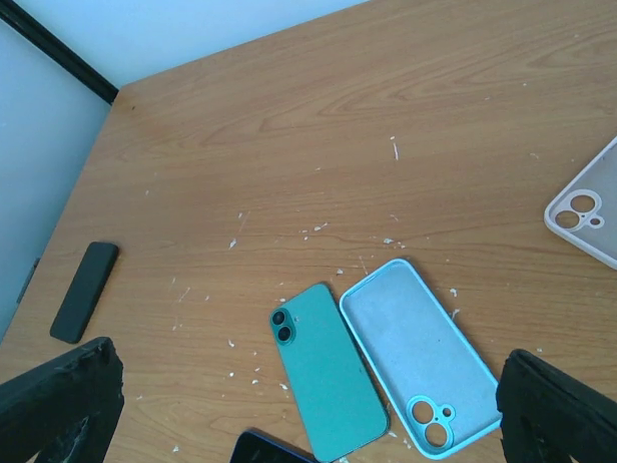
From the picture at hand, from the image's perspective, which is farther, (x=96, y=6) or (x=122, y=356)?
(x=96, y=6)

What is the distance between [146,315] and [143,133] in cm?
35.5

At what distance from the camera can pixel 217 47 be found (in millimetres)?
705

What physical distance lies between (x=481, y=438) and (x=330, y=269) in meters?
0.19

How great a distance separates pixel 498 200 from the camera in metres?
0.35

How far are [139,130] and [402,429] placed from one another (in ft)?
2.12

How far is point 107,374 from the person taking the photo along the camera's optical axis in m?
0.09

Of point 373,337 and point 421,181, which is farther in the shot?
point 421,181

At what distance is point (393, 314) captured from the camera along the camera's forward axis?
34.7cm

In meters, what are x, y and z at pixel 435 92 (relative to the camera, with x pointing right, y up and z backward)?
(0.142, 0.155, -0.436)

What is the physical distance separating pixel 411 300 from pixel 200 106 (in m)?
0.48

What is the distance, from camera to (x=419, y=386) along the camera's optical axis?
0.31m

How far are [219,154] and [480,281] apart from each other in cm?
39.0

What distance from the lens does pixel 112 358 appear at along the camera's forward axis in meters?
0.09

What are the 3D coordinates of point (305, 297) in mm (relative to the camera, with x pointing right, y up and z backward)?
(-2, -65, -391)

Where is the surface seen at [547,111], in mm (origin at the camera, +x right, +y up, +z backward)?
(225, 113, -365)

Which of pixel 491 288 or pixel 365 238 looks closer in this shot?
pixel 491 288

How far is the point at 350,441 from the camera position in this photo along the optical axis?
0.32 m

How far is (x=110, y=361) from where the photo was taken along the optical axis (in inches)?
3.53

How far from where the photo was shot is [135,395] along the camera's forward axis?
1.456 feet

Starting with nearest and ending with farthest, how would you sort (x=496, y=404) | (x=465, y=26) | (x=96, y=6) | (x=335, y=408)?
1. (x=496, y=404)
2. (x=335, y=408)
3. (x=465, y=26)
4. (x=96, y=6)

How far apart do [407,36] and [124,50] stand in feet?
1.83

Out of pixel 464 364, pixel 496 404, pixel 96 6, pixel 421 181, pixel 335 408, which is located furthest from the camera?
pixel 96 6
